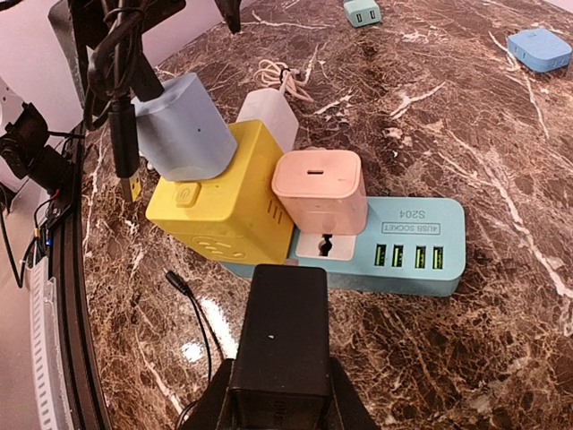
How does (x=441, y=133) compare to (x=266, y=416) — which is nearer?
(x=266, y=416)

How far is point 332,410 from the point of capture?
0.067 meters

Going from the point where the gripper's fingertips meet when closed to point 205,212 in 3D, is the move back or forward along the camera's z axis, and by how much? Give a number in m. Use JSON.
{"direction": "forward", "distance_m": 0.042}

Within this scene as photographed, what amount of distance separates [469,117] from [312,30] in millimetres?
264

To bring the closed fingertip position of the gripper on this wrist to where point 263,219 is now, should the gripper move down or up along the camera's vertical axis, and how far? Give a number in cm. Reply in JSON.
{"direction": "up", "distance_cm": 5.0}

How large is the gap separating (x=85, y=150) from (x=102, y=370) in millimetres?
399

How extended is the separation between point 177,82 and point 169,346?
0.609 feet

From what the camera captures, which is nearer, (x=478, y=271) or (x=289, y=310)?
(x=289, y=310)

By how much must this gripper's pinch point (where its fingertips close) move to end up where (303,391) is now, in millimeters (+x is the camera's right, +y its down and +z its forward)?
(6, -9, -28)

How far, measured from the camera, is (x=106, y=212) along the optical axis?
33.2 cm

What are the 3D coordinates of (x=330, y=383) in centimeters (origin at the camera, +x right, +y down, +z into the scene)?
(1.3, 4.2, 6.9)

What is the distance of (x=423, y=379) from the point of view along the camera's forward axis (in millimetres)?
140

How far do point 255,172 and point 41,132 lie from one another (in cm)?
42.0

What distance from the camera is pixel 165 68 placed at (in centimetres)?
50.3

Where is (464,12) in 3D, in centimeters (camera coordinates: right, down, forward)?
(23.8, -26.1, 28.2)

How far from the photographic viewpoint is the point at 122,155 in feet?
0.362

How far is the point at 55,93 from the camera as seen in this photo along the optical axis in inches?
19.87

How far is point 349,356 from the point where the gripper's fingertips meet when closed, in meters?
0.086

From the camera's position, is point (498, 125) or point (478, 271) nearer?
point (478, 271)

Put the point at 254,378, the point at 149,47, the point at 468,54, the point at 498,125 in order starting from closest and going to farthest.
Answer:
the point at 254,378 → the point at 498,125 → the point at 468,54 → the point at 149,47

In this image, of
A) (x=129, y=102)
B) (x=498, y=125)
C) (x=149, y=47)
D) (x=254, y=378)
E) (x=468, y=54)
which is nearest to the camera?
(x=254, y=378)

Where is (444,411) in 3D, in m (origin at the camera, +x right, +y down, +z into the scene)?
(0.090, 0.106, 0.126)

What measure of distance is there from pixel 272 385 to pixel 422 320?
12.5 centimetres

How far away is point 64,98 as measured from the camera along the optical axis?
0.522m

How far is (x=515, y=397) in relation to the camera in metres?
0.112

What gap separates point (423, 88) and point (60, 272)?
1.493 feet

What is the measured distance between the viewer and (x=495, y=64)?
224mm
